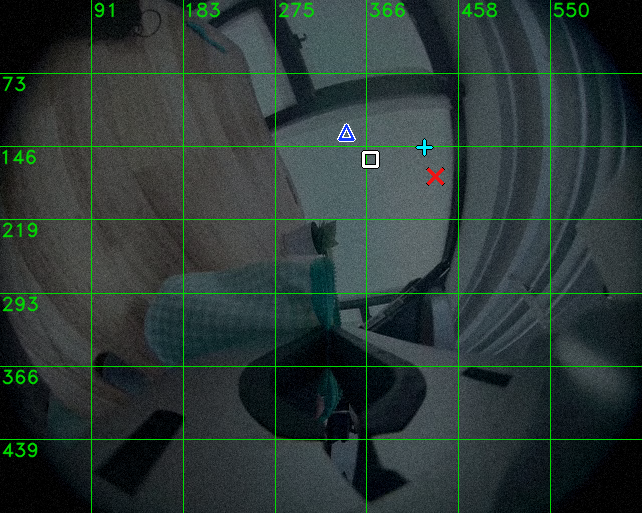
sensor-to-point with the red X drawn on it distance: 31.8 in.
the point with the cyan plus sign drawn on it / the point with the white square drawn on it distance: 14.2 in.
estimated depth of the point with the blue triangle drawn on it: 28.9 in.
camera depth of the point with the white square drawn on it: 32.2 in.
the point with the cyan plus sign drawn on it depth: 28.2 in.
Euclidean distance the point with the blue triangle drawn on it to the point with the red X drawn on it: 25.5 in.
